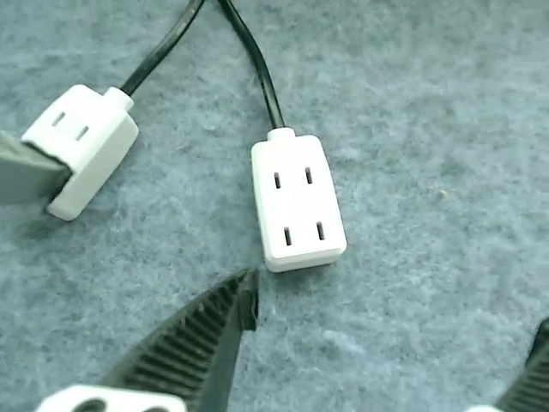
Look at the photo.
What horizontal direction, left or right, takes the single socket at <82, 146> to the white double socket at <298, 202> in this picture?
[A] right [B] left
A
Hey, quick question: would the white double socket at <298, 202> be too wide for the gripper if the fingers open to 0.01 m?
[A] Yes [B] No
A
